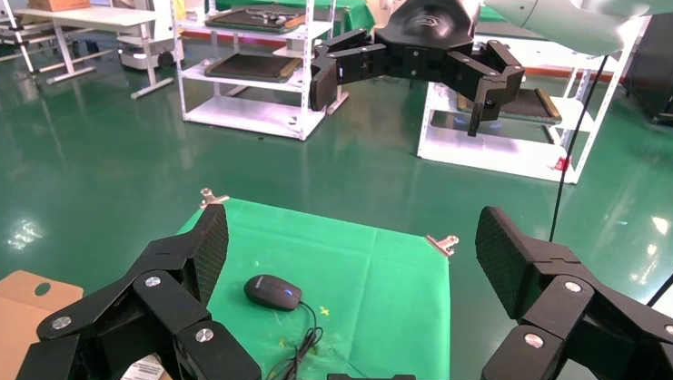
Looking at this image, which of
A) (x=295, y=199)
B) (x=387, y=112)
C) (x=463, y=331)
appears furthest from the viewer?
(x=387, y=112)

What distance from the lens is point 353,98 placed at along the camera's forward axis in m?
3.529

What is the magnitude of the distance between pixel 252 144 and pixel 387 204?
1.073m

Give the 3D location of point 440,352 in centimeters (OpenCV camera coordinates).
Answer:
(17.3, 27.2, 65.9)

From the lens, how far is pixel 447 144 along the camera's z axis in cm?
277.7

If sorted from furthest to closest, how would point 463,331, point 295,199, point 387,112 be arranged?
point 387,112 → point 295,199 → point 463,331

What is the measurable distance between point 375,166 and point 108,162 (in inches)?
65.27

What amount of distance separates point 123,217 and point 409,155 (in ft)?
5.782

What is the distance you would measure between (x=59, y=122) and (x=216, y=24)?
4.619ft

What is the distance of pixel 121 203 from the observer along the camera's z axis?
6.779 ft

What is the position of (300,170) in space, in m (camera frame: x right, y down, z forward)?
(-0.225, -0.123, 2.447)

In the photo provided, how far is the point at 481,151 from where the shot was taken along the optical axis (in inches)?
106.97

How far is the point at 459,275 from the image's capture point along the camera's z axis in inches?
69.82

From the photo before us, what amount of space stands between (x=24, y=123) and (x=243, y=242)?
284.7 centimetres

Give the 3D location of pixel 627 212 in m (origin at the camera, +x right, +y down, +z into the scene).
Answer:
(1.594, 0.125, 2.171)

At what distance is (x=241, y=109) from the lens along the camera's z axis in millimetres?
3107

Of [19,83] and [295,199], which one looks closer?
[295,199]

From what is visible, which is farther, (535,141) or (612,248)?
(535,141)

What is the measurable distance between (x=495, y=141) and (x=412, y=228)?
123.9 cm

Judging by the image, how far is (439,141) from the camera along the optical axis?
2806 millimetres

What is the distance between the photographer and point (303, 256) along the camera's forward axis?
2.716 feet

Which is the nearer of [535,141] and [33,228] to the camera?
[33,228]

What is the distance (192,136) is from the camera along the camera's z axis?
2756 mm
